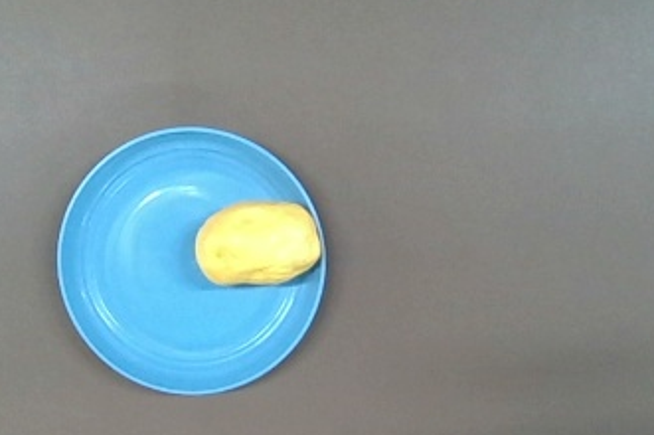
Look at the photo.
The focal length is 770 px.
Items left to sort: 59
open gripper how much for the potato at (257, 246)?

A gripper closing on the potato at (257, 246) needs an opening of about 60 mm.

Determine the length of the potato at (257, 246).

The longest side of the potato at (257, 246) is approximately 90 mm.

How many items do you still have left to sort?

59 items

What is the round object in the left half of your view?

A blue plate

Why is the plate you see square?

It isn't; it's round

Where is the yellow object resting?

On the plate

